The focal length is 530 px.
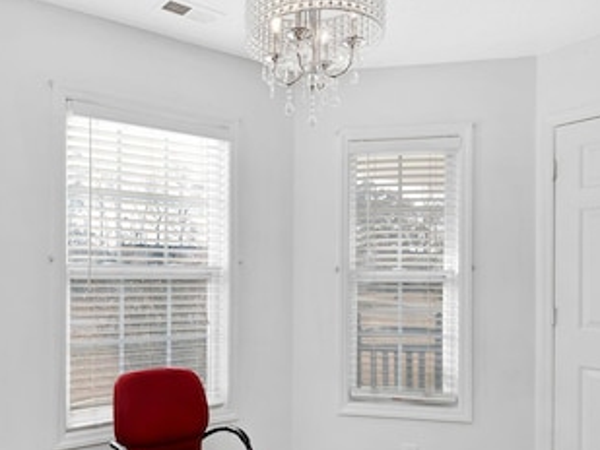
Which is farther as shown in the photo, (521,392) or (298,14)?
(521,392)

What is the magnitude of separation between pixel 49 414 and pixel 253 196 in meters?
1.62

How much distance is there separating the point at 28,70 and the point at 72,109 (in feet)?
0.82

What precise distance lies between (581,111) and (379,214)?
3.70 ft

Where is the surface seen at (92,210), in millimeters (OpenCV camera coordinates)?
(-1012, -70, 2447)

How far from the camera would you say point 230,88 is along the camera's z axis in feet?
10.1

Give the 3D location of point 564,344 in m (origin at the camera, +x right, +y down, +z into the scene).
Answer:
(1.39, 0.67, 3.14)

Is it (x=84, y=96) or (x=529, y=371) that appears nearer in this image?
(x=84, y=96)

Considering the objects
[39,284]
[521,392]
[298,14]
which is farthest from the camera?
[521,392]

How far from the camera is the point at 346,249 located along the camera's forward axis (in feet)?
10.8

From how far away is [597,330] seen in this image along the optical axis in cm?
303

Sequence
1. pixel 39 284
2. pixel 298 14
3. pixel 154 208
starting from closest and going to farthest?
pixel 298 14 < pixel 39 284 < pixel 154 208

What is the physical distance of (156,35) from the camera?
2.78 metres

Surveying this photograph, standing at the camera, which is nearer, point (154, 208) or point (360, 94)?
point (154, 208)

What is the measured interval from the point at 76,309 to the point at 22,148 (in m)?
0.78

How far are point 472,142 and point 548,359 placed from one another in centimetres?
128

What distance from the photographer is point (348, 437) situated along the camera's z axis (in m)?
3.20

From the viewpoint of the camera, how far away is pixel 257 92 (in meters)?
3.21

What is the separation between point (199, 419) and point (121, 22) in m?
2.01

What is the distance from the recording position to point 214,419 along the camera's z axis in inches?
112

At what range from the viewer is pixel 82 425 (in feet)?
7.66

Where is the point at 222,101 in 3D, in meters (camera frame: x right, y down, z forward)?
(-0.46, -0.68, 3.03)

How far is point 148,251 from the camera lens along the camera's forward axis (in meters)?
2.66
